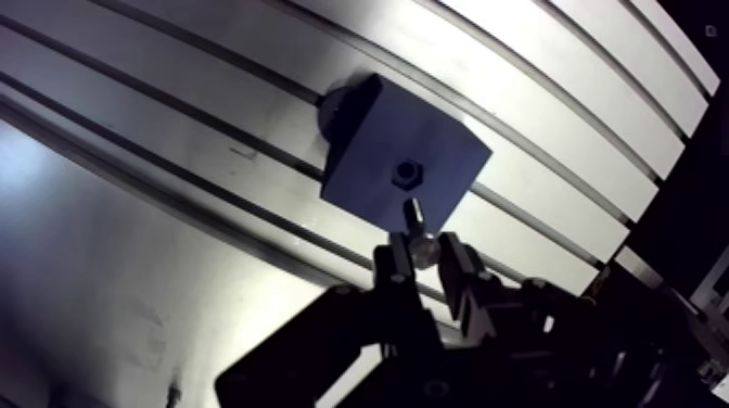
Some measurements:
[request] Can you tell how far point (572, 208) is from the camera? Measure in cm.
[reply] 32.0 centimeters
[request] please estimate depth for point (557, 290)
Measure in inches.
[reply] 4.9 inches
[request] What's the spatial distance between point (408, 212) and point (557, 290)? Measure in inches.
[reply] 3.4 inches
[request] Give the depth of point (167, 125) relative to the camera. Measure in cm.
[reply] 29.3 centimeters
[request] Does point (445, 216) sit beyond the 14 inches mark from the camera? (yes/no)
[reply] no
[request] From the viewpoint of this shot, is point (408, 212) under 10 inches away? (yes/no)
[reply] yes
